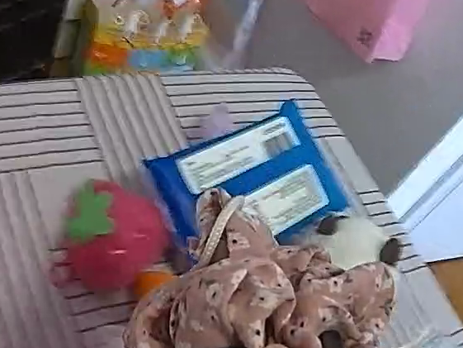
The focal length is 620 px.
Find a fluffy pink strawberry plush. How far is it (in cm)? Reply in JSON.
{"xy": [115, 235], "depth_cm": 33.1}
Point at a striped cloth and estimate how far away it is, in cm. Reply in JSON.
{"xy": [11, 149], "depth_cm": 37.1}
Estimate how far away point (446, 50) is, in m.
0.922
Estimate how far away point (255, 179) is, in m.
0.385
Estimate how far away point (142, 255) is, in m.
0.340
